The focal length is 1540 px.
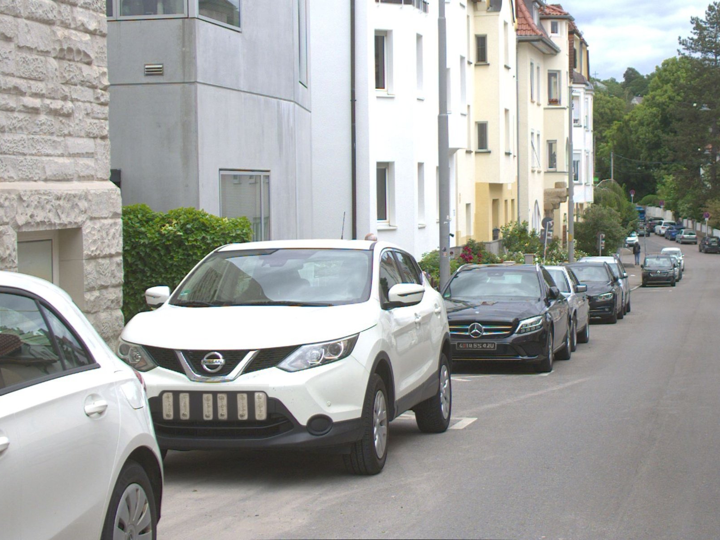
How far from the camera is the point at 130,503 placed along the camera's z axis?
591 centimetres

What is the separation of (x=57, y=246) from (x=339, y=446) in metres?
6.16

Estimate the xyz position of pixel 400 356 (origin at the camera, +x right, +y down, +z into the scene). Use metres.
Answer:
(0.27, 0.57, 10.33)

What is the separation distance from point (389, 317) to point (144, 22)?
13.0 m

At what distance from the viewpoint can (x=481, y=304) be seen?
2030 centimetres

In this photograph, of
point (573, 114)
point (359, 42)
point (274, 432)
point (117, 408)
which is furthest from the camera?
point (573, 114)

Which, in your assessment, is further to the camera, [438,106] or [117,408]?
[438,106]

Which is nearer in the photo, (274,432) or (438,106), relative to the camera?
(274,432)

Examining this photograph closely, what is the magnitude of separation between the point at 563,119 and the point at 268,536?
218 feet

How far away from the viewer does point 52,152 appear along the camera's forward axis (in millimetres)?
14287

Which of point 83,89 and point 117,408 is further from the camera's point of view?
point 83,89

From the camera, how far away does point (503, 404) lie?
15.9 m

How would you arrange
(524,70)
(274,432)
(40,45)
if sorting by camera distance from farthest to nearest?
(524,70), (40,45), (274,432)

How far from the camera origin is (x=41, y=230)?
1387cm

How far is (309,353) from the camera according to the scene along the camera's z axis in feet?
31.6

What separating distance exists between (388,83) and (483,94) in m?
15.4

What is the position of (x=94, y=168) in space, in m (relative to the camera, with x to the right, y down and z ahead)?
(-2.61, -0.99, 15.14)

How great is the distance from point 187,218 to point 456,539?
39.2 ft

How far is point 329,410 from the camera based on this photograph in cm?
955

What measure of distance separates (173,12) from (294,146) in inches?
132

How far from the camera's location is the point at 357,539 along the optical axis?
26.7 feet

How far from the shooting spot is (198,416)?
9.59 m

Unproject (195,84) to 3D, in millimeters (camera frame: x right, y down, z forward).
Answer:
(-2388, -2679, 22434)
